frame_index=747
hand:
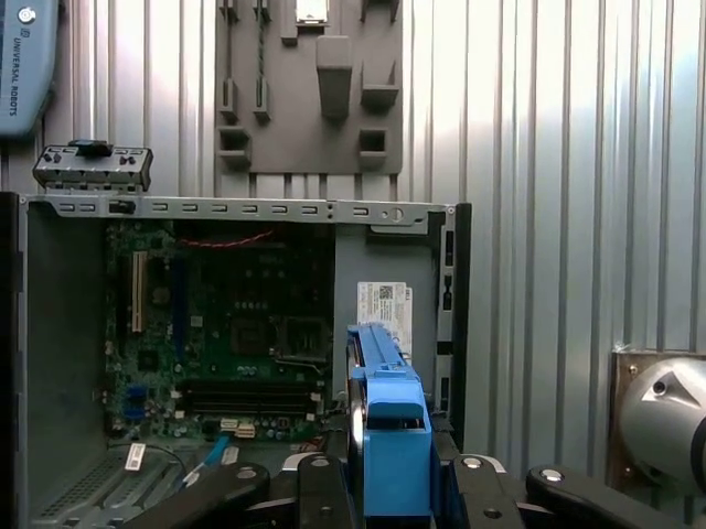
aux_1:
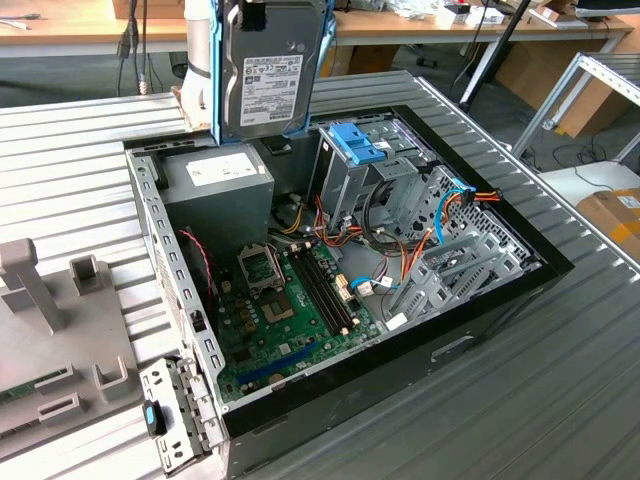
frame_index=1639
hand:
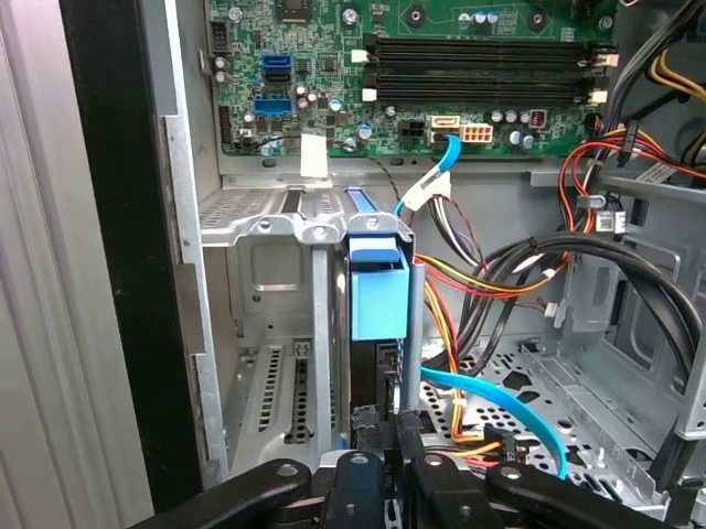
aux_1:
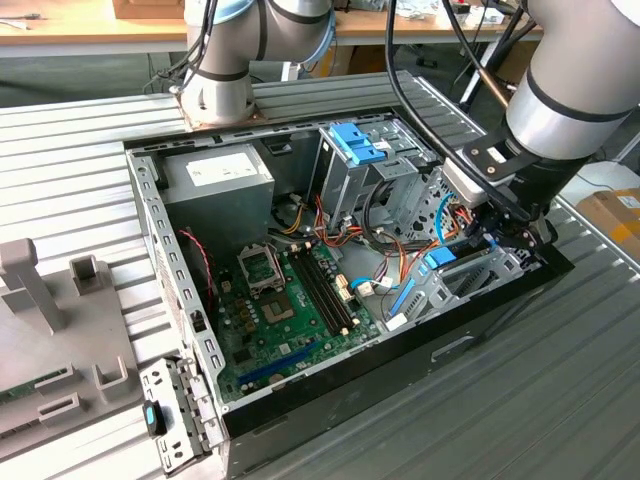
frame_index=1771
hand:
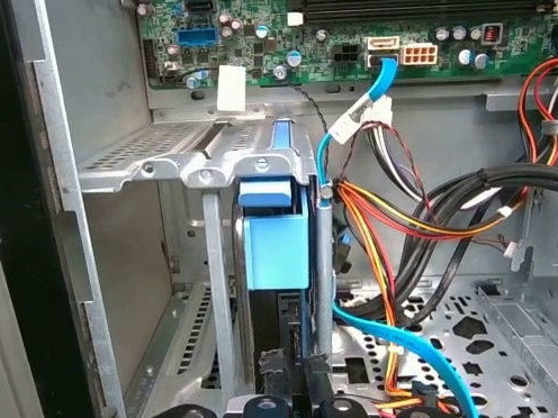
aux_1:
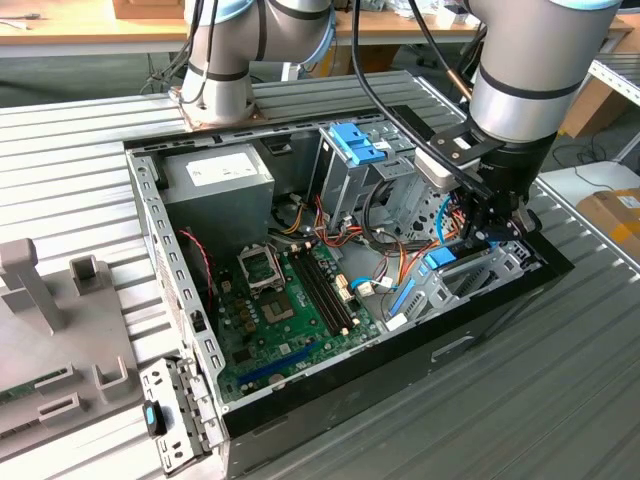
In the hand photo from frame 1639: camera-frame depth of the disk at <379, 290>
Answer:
The estimated depth of the disk at <379, 290> from the camera is 159 mm.
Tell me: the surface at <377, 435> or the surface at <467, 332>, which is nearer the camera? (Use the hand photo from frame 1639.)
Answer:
From the camera's viewpoint, the closer of the surface at <377, 435> and the surface at <467, 332> is the surface at <377, 435>.
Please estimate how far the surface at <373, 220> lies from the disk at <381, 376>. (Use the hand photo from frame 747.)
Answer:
Measured in 3D, the distance from the surface at <373, 220> to the disk at <381, 376> is 185 mm.
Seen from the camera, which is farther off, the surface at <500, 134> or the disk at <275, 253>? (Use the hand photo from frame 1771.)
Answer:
Of the surface at <500, 134> and the disk at <275, 253>, the one farther from the camera is the surface at <500, 134>.
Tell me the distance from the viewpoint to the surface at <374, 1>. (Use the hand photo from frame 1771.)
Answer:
The z-distance from the camera to the surface at <374, 1> is 248 mm.
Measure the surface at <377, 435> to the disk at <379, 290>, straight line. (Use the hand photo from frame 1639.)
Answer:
distance from the surface at <377, 435> to the disk at <379, 290> is roughly 50 mm
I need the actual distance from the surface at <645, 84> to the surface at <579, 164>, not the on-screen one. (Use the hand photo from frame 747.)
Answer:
Going straight from the surface at <645, 84> to the surface at <579, 164> covers 122 mm.
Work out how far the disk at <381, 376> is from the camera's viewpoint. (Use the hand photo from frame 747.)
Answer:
The camera is separated from the disk at <381, 376> by 153 mm.
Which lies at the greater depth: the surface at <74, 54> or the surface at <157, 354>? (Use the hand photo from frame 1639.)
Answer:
Ranking the surface at <74, 54> and the surface at <157, 354> by depth, the farther comes out as the surface at <157, 354>.
